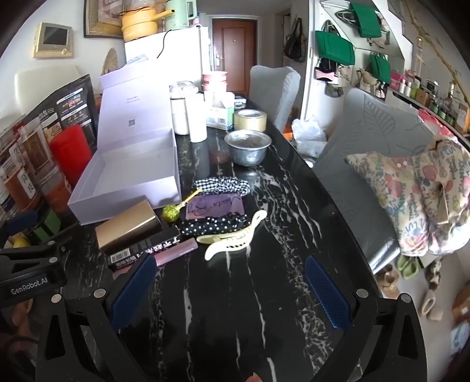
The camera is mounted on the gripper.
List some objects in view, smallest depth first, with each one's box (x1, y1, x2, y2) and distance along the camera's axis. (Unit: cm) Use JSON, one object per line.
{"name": "pink slim box", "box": [113, 238, 198, 279], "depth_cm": 22.9}
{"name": "gold cardboard box", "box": [95, 200, 161, 254], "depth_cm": 22.9}
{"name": "black polka dot scrunchie", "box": [177, 213, 251, 237], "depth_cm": 24.8}
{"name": "purple card", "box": [186, 194, 244, 220], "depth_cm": 28.3}
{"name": "black white checkered scrunchie", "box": [194, 177, 250, 196], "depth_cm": 29.4}
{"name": "metal bowl", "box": [225, 130, 272, 167], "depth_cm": 33.5}
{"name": "lavender gift box", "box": [68, 57, 181, 225], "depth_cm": 41.7}
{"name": "tape roll", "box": [234, 109, 267, 132], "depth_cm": 48.7}

